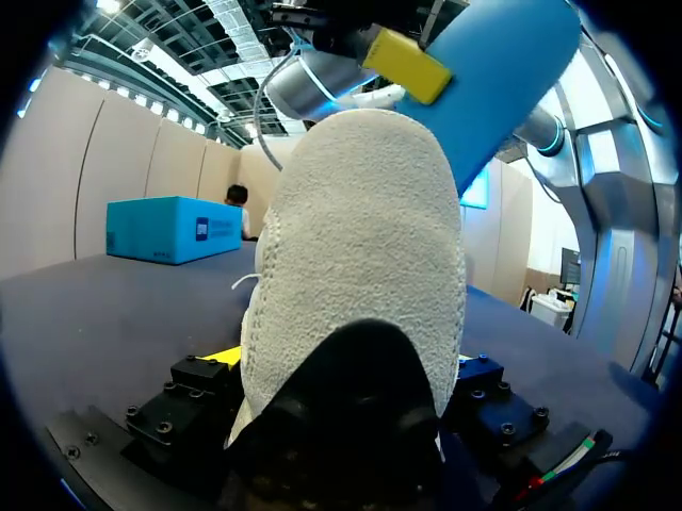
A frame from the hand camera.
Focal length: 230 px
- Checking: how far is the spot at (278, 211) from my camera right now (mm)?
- 75 millimetres.
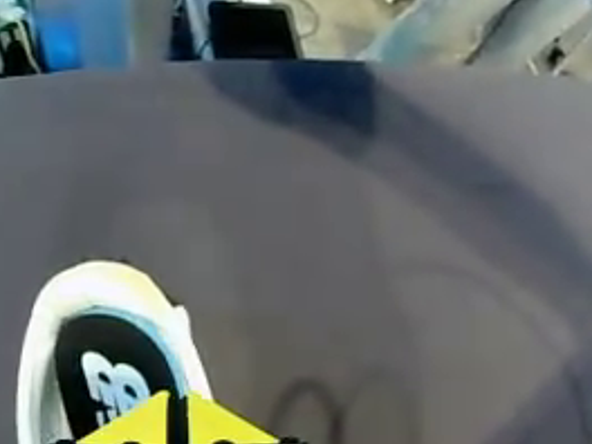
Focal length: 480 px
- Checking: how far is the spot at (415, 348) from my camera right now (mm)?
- 328 millimetres.
